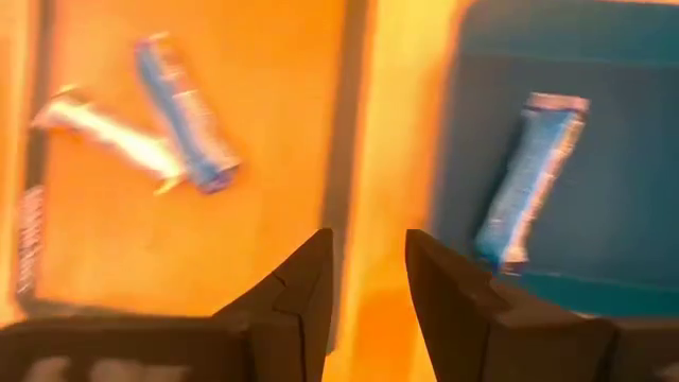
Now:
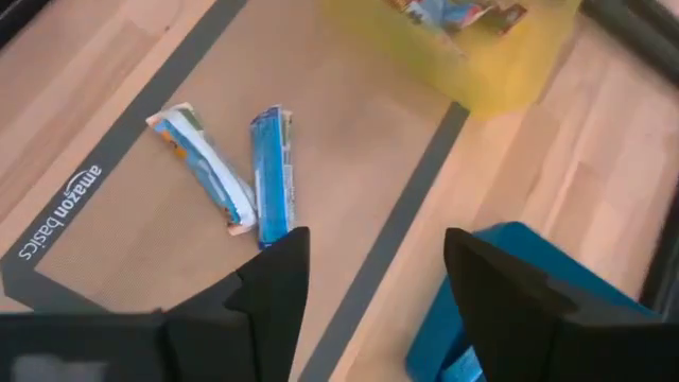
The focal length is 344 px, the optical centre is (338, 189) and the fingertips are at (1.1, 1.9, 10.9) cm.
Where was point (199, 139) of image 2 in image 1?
[89, 113]
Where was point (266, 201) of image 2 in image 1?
[182, 142]
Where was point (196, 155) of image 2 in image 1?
[95, 131]
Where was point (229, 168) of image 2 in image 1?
[134, 129]
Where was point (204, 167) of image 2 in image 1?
[108, 139]
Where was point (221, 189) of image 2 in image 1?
[131, 153]
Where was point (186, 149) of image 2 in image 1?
[82, 130]
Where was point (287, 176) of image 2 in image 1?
[194, 103]
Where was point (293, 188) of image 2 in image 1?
[208, 113]
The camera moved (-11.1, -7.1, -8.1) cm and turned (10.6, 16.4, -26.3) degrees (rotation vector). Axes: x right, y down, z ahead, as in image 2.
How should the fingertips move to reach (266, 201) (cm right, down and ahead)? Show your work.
In image 1: (182, 142)
Lens distortion: small
With the camera's turn undone = (182, 142) rotated by (-10.6, -16.4, 26.3) degrees = (83, 103)
Parallax in x = 83 - 266 = -183 px
Pixels from centre = 83 - 338 = -255 px
Depth = (focal length * move right - pixels from centre * move ahead) / parallax = (344 * (-11.1) - (-255) * (-8.1)) / (-183) = (-3818.4 - 2065.5) / (-183) = -5883.9 / (-183) = 32.2 cm
Right of the camera = (x - centre x) * depth / focal length = (266 - 338) * 32.2 / 344 = -6.7 cm
Down from the camera = (y - centre y) * depth / focal length = (201 - 189) * 32.2 / 344 = 1.1 cm
Offset = (right, down, depth) - fingertips = (-6.7, 1.1, 32.2) - (1.1, 1.9, 10.9) = (-7.8, -0.8, 21.3) cm
Between the fingers? no
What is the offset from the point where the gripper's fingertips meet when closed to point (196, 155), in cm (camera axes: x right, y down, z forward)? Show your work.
In image 1: (95, 131)
Lens distortion: small
With the camera's turn undone = (95, 131) rotated by (-10.6, -16.4, 26.3) degrees = (-18, 37)
Parallax in x = -18 - 196 = -214 px
Pixels from centre = -18 - 338 = -356 px
Depth = (focal length * move right - pixels from centre * move ahead) / parallax = (344 * (-11.1) - (-356) * (-8.1)) / (-214) = (-3818.4 - 2883.6) / (-214) = -6702 / (-214) = 31.3 cm
Right of the camera = (x - centre x) * depth / focal length = (196 - 338) * 31.3 / 344 = -12.9 cm
Down from the camera = (y - centre y) * depth / focal length = (155 - 189) * 31.3 / 344 = -3.1 cm
Offset = (right, down, depth) - fingertips = (-12.9, -3.1, 31.3) - (1.1, 1.9, 10.9) = (-14.0, -5.0, 20.4) cm
Between the fingers? no
